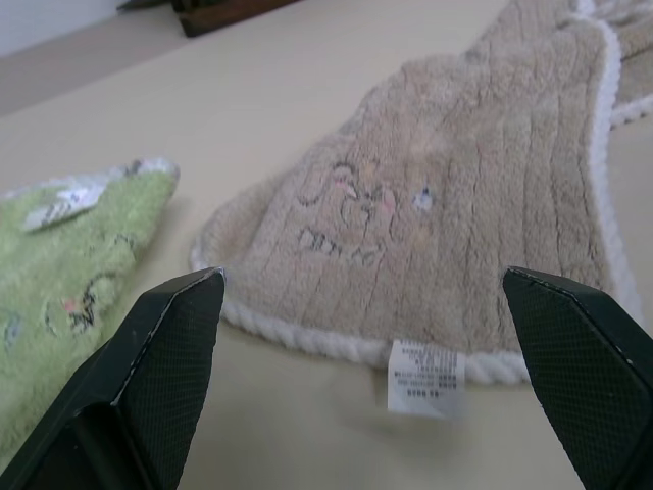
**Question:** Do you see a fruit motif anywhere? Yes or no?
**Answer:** no

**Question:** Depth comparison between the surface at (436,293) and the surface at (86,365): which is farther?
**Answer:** the surface at (436,293)

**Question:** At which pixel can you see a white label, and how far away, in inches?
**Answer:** (425,378), 5.2 inches

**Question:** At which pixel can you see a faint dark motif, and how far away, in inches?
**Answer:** (352,209), 7.4 inches

